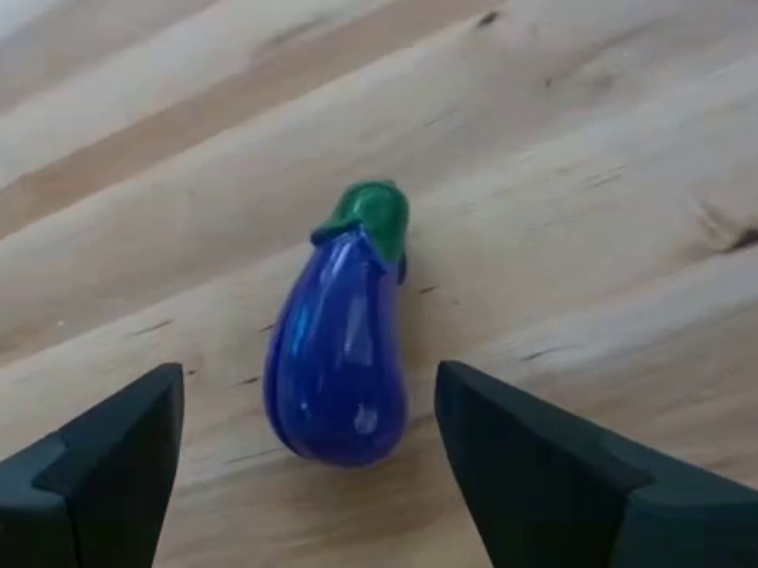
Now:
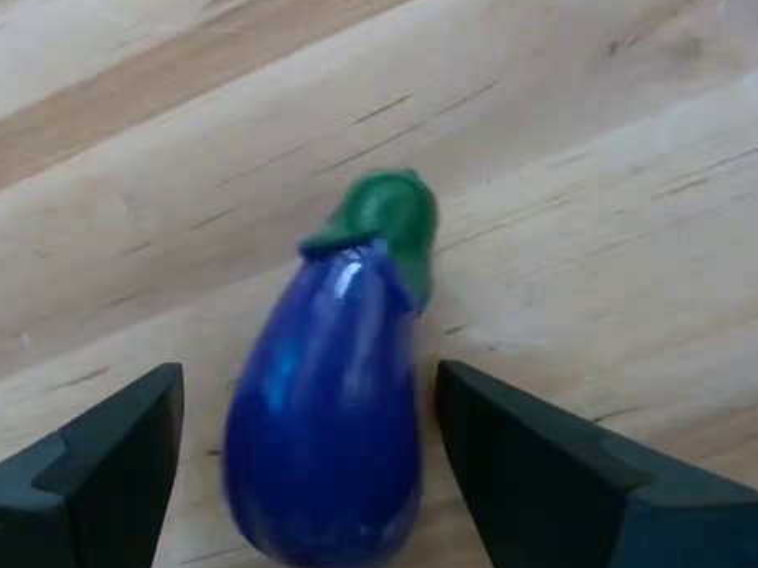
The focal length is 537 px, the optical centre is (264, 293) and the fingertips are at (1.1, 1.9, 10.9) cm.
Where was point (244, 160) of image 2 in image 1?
[274, 168]
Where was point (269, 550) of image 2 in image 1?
[300, 452]
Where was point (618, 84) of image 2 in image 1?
[550, 109]
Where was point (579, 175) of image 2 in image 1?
[521, 175]
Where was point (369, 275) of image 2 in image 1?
[358, 257]
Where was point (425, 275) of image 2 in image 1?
[401, 256]
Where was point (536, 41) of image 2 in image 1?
[492, 78]
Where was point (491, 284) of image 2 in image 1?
[456, 255]
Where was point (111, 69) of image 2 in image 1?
[179, 103]
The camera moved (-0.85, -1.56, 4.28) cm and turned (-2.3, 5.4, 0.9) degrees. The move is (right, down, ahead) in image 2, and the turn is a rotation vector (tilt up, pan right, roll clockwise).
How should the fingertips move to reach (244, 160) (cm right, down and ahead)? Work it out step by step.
Same point in image 1: (274, 168)
Lens distortion: small
With the camera's turn undone = (274, 168) rotated by (2.3, -5.4, -0.9) degrees = (221, 145)
Parallax in x = 221 - 244 = -23 px
Pixels from centre = 221 - 264 = -43 px
Depth = (focal length * move right - pixels from centre * move ahead) / parallax = (537 * (-0.85) - (-43) * 4.28) / (-23) = (-456.45 - (-184.04)) / (-23) = -272.41 / (-23) = 11.8 cm
Right of the camera = (x - centre x) * depth / focal length = (244 - 264) * 11.8 / 537 = -0.4 cm
Down from the camera = (y - centre y) * depth / focal length = (160 - 293) * 11.8 / 537 = -2.9 cm
From the fingertips = (right, down, depth) - fingertips = (-0.4, -2.9, 11.8) - (1.1, 1.9, 10.9) = (-1.5, -4.8, 0.9) cm
Is that point where the fingertips would close? no
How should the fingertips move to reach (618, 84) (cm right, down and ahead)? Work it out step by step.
Same point in image 1: (550, 109)
Lens distortion: small
With the camera's turn undone = (550, 109) rotated by (2.3, -5.4, -0.9) degrees = (489, 89)
Parallax in x = 489 - 618 = -129 px
Pixels from centre = 489 - 264 = 225 px
Depth = (focal length * move right - pixels from centre * move ahead) / parallax = (537 * (-0.85) - 225 * 4.28) / (-129) = (-456.45 - 963) / (-129) = -1419.45 / (-129) = 11.0 cm
Right of the camera ≈ 7.4 cm
Down from the camera ≈ -4.4 cm
From the fingertips = (right, down, depth) - fingertips = (7.4, -4.4, 11.0) - (1.1, 1.9, 10.9) = (6.3, -6.3, 0.1) cm
Is that point where the fingertips would close? no
